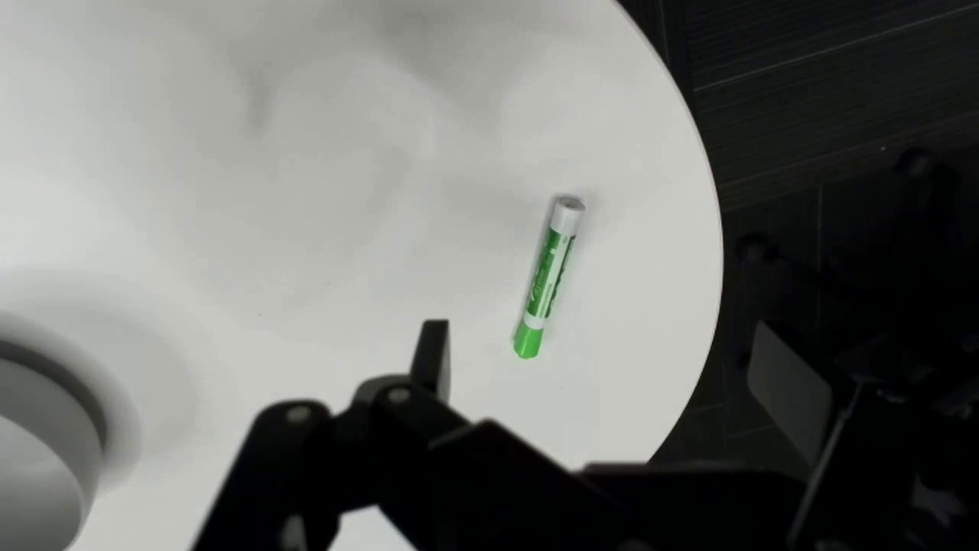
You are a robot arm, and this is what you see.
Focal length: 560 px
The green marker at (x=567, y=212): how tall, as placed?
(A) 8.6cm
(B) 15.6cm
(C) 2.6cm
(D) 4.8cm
(C)
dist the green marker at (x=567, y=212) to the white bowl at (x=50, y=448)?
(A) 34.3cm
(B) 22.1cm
(A)
